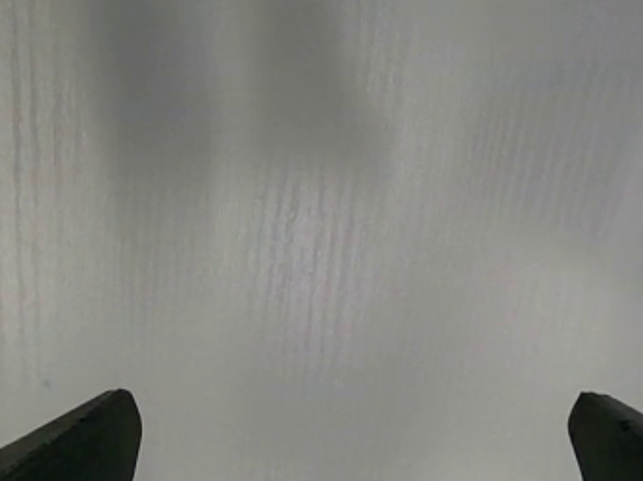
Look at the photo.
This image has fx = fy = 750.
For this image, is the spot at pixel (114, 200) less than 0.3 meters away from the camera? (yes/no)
yes
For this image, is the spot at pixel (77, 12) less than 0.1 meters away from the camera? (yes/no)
no
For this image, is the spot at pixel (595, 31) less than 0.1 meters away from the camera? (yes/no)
no
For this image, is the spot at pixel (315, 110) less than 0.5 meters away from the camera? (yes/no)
yes
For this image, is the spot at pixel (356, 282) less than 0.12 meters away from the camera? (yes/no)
no
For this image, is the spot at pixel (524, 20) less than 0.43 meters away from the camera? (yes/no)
yes
